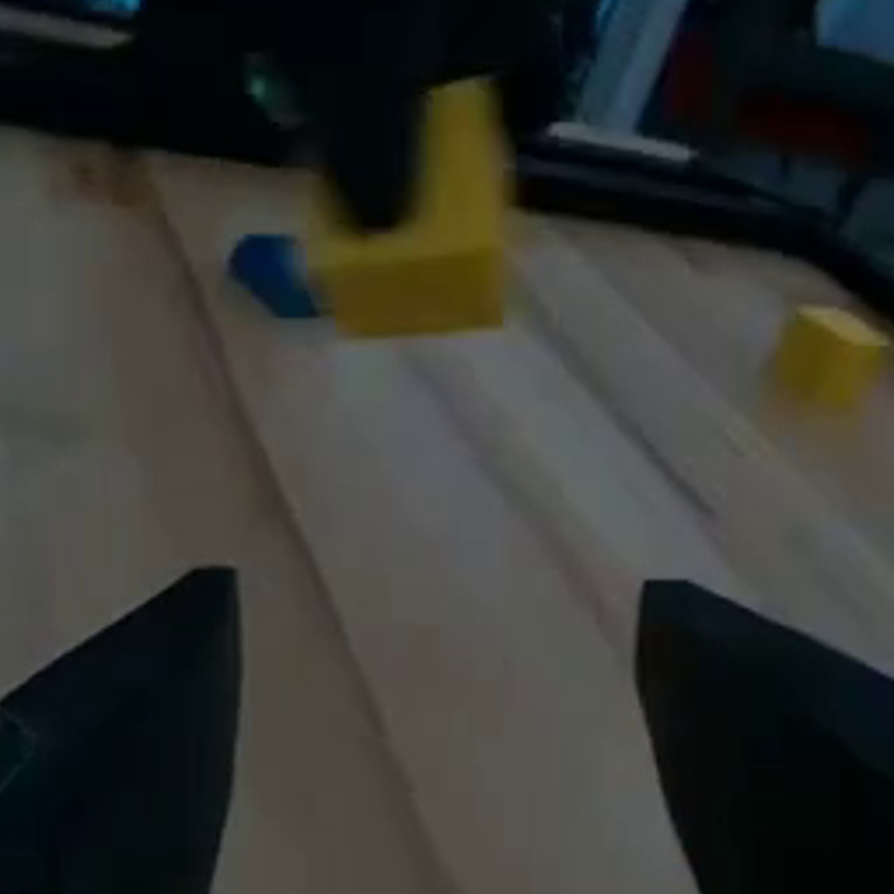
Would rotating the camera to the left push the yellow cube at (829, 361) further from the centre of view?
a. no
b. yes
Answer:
b.
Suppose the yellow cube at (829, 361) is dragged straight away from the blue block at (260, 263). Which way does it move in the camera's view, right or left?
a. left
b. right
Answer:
b.
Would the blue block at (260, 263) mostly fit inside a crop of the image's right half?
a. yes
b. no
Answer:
b.
